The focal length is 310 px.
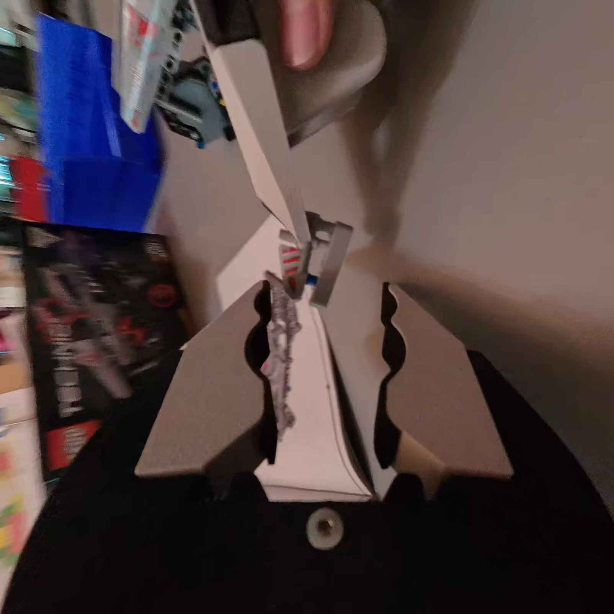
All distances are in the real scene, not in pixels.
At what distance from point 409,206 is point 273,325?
134mm

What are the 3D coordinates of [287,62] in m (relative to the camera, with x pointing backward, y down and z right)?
(-0.101, -0.077, -0.005)

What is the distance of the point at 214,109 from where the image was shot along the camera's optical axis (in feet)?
0.792

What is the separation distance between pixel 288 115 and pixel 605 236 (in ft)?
0.363

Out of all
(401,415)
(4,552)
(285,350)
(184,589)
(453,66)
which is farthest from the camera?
(4,552)

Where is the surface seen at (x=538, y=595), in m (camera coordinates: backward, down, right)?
(-0.040, 0.040, 0.032)

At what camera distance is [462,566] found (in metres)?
0.043

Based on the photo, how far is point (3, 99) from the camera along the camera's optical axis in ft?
11.242

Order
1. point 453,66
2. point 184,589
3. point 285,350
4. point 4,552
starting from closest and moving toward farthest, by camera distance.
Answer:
1. point 184,589
2. point 453,66
3. point 285,350
4. point 4,552

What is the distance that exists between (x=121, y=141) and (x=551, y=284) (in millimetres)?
442

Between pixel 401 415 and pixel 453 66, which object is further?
pixel 453 66

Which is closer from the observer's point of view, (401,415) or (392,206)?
(401,415)

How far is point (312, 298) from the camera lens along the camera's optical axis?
0.461ft

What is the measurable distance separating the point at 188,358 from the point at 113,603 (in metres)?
0.056

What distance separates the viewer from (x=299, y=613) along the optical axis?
0.132ft

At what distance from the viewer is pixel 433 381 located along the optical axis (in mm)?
80

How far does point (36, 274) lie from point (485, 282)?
37.8cm

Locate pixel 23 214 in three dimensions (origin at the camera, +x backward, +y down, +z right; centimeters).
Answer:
(-169.8, -47.1, -143.4)

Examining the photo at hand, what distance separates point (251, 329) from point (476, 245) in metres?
0.095

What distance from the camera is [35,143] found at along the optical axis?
423.9cm

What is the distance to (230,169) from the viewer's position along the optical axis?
0.276m

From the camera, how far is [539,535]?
49mm

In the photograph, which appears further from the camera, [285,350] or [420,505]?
[285,350]
